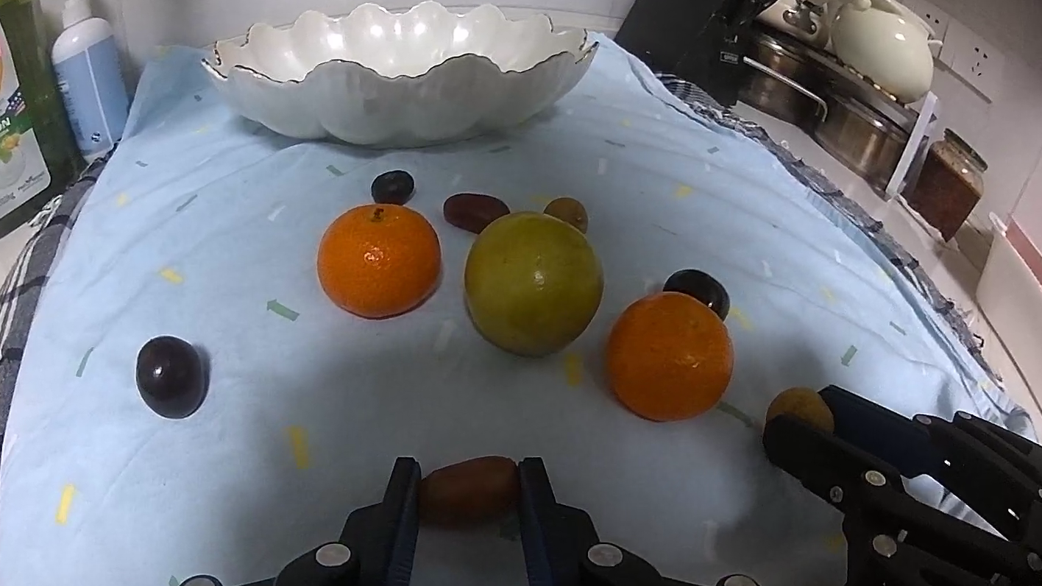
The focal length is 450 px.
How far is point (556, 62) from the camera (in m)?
0.208
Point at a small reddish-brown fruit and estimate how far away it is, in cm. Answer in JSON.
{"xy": [470, 490], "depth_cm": 11.2}
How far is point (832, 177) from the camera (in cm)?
35.8
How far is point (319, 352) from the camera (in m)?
0.155
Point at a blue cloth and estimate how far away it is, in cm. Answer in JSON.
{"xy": [731, 209], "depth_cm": 24.4}
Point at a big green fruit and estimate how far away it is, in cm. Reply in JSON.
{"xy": [533, 283], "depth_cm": 13.6}
